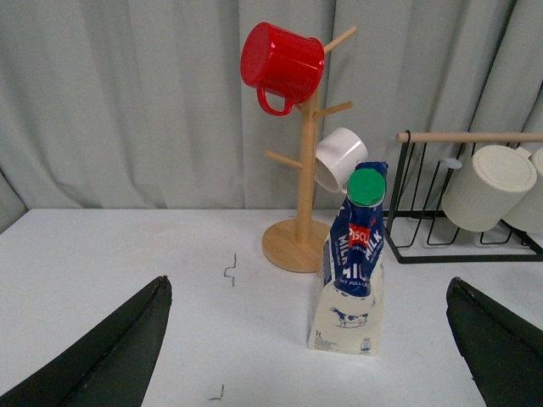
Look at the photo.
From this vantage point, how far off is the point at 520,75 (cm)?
46.8 cm
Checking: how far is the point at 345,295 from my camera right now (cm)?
30.1 cm
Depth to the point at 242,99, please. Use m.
0.481 m
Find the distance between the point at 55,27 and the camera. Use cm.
43.2 cm
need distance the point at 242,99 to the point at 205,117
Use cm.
6.5 cm
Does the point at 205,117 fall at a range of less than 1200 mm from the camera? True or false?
true
